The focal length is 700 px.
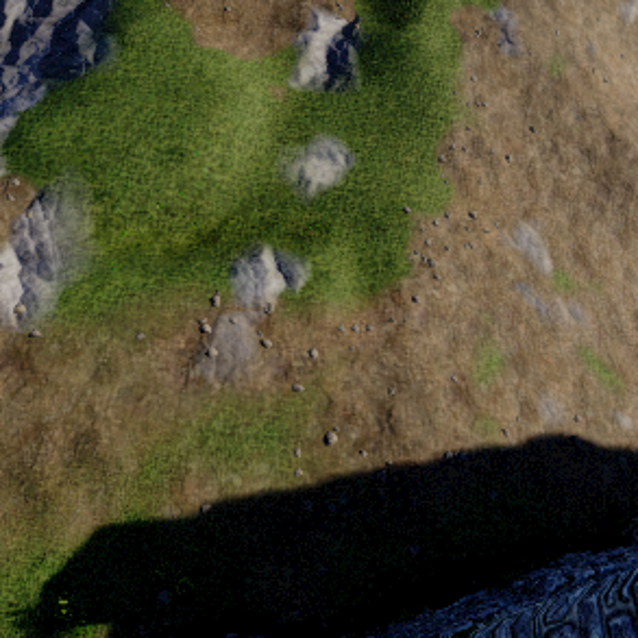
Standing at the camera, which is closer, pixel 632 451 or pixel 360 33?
pixel 632 451

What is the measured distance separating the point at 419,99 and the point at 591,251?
847cm

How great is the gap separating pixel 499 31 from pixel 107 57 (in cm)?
1581

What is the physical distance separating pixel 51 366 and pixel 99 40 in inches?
490

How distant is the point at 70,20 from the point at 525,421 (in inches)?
835

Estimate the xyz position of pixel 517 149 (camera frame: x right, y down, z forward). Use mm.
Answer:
(7602, -6534, 25867)

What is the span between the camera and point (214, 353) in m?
19.2

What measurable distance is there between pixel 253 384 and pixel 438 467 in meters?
5.25

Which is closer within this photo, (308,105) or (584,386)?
(584,386)

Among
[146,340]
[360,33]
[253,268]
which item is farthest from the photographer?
[360,33]

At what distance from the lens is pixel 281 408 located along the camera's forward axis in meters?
19.0

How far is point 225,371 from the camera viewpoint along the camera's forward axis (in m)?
19.1

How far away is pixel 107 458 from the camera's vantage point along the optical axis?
17.5 m

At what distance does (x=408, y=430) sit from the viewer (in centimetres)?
1942

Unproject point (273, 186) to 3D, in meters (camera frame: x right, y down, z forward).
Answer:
(-1.55, -4.57, 23.24)

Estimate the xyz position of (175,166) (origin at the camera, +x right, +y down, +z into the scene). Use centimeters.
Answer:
(-467, -499, 2212)

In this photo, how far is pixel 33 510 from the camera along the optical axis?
1658 centimetres

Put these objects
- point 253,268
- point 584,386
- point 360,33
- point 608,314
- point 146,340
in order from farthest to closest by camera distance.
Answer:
1. point 360,33
2. point 608,314
3. point 584,386
4. point 253,268
5. point 146,340

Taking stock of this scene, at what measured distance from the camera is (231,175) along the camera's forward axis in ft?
75.1

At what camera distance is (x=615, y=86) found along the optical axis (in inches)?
1121

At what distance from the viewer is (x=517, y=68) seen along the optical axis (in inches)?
1064

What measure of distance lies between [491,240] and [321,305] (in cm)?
719

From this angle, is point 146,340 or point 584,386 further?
point 584,386
